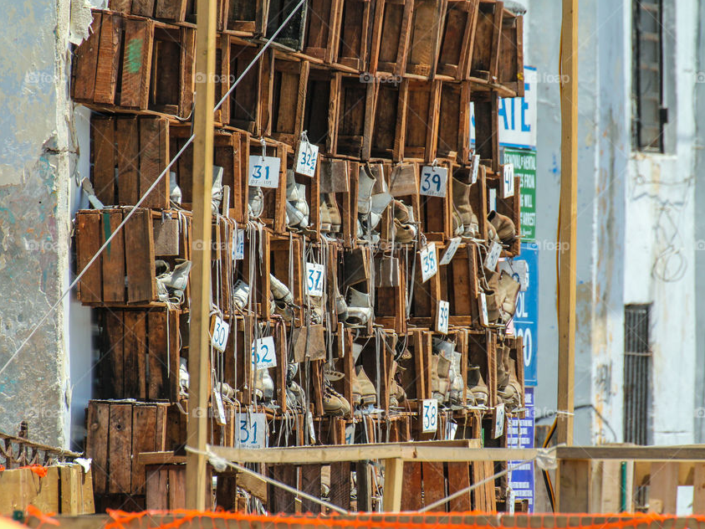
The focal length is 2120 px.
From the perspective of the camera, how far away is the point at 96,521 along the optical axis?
710 cm

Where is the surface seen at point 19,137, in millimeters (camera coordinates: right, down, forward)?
(-2109, -803, 13465)

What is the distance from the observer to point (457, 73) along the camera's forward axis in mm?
19619

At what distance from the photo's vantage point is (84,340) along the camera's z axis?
14143mm

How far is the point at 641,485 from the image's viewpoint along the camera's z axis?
40.0 ft

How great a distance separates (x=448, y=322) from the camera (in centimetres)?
2060

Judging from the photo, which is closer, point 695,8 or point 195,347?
point 195,347

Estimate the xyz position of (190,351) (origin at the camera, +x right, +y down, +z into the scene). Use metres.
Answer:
(-0.75, 0.40, 9.77)

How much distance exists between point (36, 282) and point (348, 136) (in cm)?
610

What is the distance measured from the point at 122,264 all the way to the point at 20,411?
1259mm

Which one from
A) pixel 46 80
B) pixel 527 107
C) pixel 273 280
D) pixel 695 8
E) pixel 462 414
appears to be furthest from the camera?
pixel 695 8

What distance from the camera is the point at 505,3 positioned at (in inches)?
1061

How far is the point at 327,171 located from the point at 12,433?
17.7ft

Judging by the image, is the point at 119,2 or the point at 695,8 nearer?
the point at 119,2

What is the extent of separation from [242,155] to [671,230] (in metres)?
18.3

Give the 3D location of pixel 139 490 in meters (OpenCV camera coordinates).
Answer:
(-1.37, 1.45, 13.68)

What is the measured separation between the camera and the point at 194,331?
957 centimetres

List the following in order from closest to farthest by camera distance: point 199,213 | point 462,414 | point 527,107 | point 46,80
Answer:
point 199,213 < point 46,80 < point 462,414 < point 527,107

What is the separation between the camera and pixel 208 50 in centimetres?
992

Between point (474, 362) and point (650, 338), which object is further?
point (650, 338)

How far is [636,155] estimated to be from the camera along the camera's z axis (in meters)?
31.9

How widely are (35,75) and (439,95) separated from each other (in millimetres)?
6749

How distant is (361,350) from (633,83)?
14725 mm
